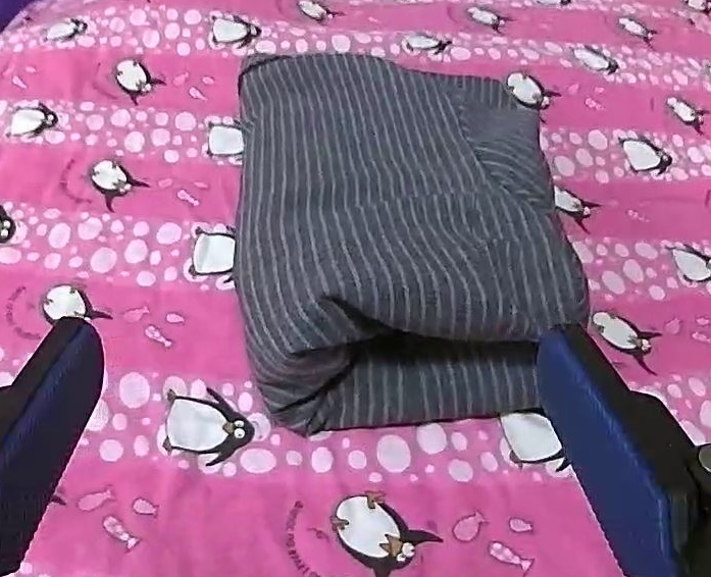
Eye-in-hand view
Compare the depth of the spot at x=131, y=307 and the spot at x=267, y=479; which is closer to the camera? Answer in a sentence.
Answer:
Weighing the spot at x=131, y=307 against the spot at x=267, y=479 for camera distance, the nearer is the spot at x=267, y=479.
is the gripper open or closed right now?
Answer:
The gripper is open, with its two fingers wide apart.
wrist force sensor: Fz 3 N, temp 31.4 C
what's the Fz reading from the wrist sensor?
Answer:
3 N
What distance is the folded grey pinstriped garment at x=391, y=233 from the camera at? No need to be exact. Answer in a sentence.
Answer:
The depth of the folded grey pinstriped garment at x=391, y=233 is 347 millimeters.
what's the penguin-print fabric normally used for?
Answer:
Covering a bed
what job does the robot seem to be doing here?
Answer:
It looks like it's folding or picking up a piece of striped fabric.
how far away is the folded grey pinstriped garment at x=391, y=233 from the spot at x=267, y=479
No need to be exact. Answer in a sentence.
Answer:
The spot at x=267, y=479 and the folded grey pinstriped garment at x=391, y=233 are 150 millimeters apart.
